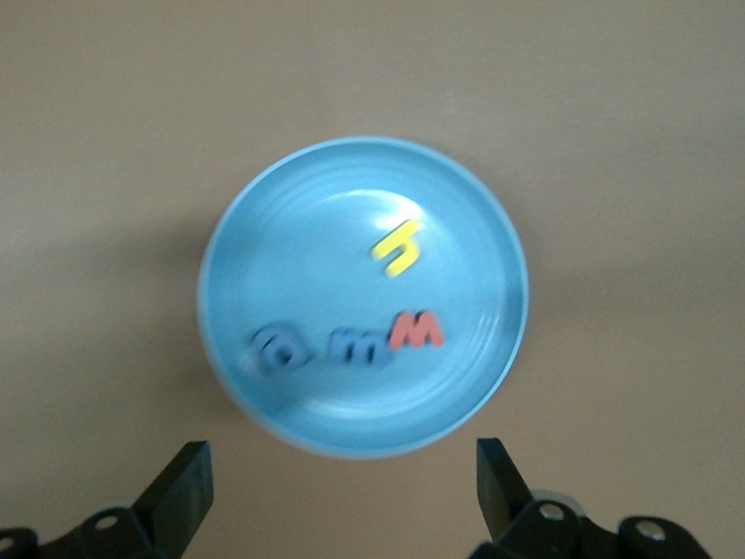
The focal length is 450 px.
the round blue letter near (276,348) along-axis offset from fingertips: 12.8cm.
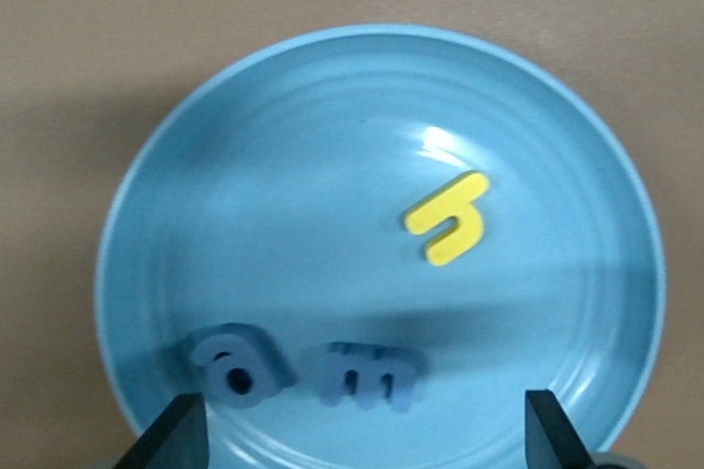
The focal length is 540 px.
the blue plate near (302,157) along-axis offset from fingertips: 4.1cm.
